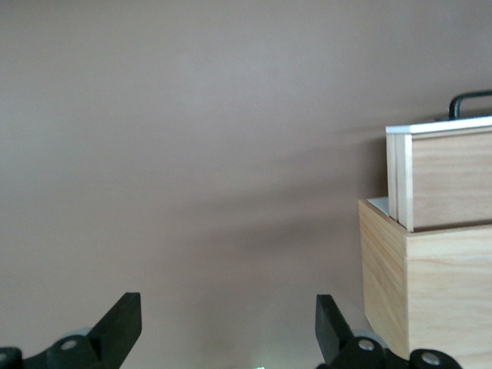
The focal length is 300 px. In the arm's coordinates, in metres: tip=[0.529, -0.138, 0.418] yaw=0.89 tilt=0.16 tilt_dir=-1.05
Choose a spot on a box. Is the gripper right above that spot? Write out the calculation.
Box: at (427, 280)
Going straight down, the gripper lands at: (255, 168)
Gap right in the picture ≈ 0.247 m
Gap up in the picture ≈ -0.127 m
Picture right, in the arm's axes = (cos(yaw), sin(yaw)) = (cos(0.89), sin(0.89)) = (0.629, 0.777)
Picture up, in the arm's axes = (-sin(yaw), cos(yaw)) = (-0.777, 0.629)
Move = gap right · picture right + gap up · picture up = 0.247 · (0.629, 0.777) + (-0.127) · (-0.777, 0.629) = (0.254, 0.112) m
Goal = tip + move = (0.529, -0.138) + (0.254, 0.112) = (0.783, -0.026) m
Length of the move = √(0.254² + 0.112²) = 0.278 m
Lined up (within 0.02 m)? 0.278 ≥ 0.02, so no
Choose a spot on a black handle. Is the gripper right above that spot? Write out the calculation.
Black handle: at (455, 104)
Going straight down, the gripper lands at: (255, 168)
Gap right in the picture ≈ 0.289 m
Gap up in the picture ≈ 0.112 m
Picture right, in the arm's axes = (cos(yaw), sin(yaw)) = (cos(0.89), sin(0.89)) = (0.629, 0.777)
Picture up, in the arm's axes = (-sin(yaw), cos(yaw)) = (-0.777, 0.629)
Move = gap right · picture right + gap up · picture up = 0.289 · (0.629, 0.777) + 0.112 · (-0.777, 0.629) = (0.095, 0.295) m
Goal = tip + move = (0.529, -0.138) + (0.095, 0.295) = (0.624, 0.157) m
Length of the move = √(0.095² + 0.295²) = 0.310 m
Lined up (within 0.02 m)? 0.310 ≥ 0.02, so no
